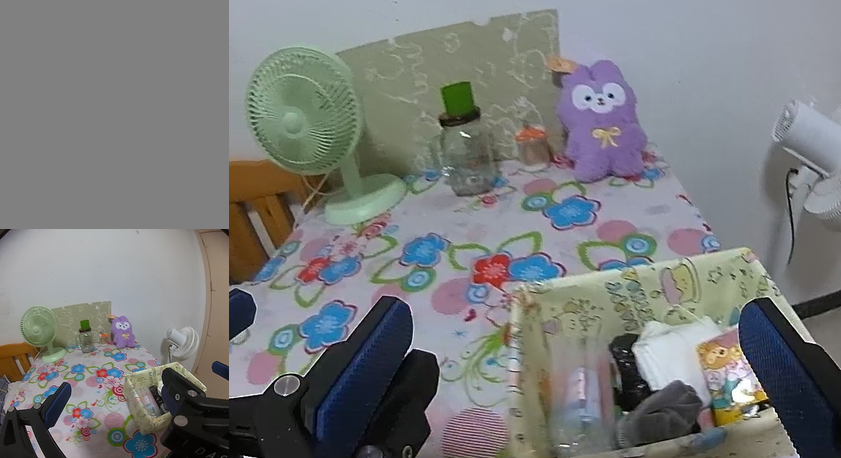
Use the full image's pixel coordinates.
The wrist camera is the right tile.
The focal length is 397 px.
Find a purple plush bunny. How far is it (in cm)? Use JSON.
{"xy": [603, 121], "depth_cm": 63.7}
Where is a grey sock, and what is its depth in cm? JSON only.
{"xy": [660, 409], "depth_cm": 20.1}
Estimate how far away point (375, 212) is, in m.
0.630
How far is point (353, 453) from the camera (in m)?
0.063
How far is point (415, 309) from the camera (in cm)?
41.5
